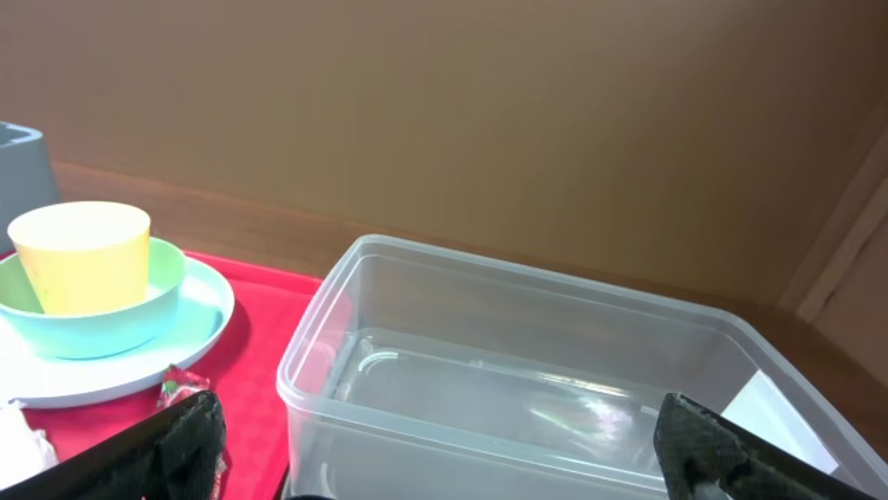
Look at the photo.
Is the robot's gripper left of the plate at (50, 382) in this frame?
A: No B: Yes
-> A
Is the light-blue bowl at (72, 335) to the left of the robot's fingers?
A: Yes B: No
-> A
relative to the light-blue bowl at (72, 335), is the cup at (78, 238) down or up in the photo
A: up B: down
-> A
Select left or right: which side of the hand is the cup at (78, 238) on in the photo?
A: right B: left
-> B
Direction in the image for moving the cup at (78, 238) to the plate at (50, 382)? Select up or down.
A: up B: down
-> B
